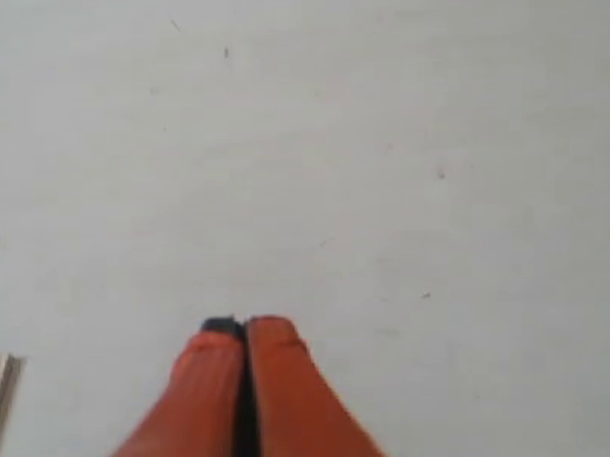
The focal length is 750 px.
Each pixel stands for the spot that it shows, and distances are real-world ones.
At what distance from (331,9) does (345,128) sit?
117 mm

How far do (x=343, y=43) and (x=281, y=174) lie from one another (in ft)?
0.389

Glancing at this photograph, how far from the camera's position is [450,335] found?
1.241 feet

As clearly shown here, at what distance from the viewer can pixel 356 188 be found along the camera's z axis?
17.22 inches

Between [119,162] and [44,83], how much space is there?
110 millimetres

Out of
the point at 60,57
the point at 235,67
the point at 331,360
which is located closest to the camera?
the point at 331,360

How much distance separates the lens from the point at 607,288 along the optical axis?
381 millimetres

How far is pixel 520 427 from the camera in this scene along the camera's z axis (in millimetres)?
349

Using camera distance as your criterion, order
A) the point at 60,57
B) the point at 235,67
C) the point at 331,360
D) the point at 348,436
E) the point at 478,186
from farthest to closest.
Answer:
the point at 60,57 > the point at 235,67 > the point at 478,186 > the point at 331,360 > the point at 348,436

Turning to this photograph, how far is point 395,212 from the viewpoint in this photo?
0.424m

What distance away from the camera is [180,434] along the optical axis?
0.082 metres

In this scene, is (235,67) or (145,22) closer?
(235,67)

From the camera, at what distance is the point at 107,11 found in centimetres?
57.3

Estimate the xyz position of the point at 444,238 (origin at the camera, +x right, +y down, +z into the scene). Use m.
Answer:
(0.074, 0.005, 0.410)

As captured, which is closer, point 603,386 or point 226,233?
point 603,386

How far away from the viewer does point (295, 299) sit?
402mm

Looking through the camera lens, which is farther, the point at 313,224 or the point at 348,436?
the point at 313,224

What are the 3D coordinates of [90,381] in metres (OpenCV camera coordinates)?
(-0.111, 0.079, 0.392)

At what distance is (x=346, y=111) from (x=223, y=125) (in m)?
0.080

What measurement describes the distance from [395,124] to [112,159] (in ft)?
0.600

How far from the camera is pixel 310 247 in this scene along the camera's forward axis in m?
0.419

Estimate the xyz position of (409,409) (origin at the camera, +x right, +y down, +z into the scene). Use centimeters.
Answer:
(4.8, 8.3, 36.0)

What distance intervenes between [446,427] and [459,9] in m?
0.289
